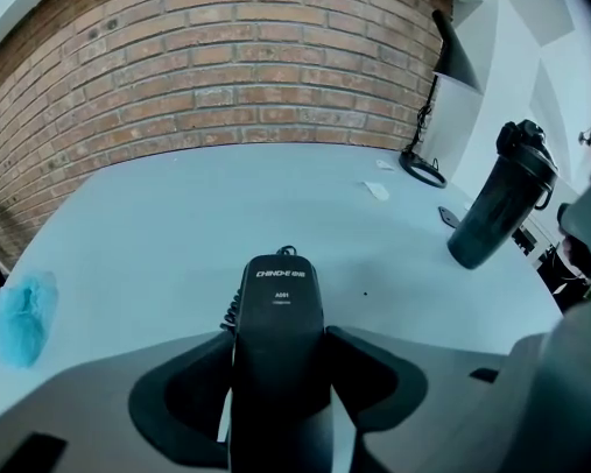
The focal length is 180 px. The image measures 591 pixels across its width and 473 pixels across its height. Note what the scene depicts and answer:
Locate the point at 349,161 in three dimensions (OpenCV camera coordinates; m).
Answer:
(0.146, -0.201, 0.449)

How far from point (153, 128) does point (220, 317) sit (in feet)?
1.950

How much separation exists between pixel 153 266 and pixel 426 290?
329 mm

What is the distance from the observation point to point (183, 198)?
271mm

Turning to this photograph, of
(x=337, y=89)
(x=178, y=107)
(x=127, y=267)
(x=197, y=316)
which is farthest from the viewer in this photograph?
(x=337, y=89)

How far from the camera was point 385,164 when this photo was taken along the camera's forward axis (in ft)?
1.527

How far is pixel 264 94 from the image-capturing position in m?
0.419

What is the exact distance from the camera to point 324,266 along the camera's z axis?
197mm

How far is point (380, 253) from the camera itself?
0.721 ft

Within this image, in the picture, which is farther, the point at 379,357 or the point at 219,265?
the point at 219,265

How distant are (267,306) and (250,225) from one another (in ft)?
0.495

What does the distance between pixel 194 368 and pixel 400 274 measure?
0.222 m

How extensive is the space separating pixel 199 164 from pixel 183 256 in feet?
0.959

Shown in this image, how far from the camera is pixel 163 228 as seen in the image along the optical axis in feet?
0.705

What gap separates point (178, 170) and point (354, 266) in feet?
1.381

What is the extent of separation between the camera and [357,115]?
1.678 feet

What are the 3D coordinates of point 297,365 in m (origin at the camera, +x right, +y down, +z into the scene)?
(0.003, 0.078, 0.092)

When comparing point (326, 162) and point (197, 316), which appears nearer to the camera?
point (197, 316)

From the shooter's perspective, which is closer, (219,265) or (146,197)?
(219,265)

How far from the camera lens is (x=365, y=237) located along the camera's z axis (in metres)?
0.238

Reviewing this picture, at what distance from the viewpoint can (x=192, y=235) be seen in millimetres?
211

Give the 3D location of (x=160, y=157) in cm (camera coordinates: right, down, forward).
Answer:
(-40.2, -24.4, 41.8)

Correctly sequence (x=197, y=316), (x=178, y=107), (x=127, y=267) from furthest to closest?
(x=178, y=107)
(x=127, y=267)
(x=197, y=316)
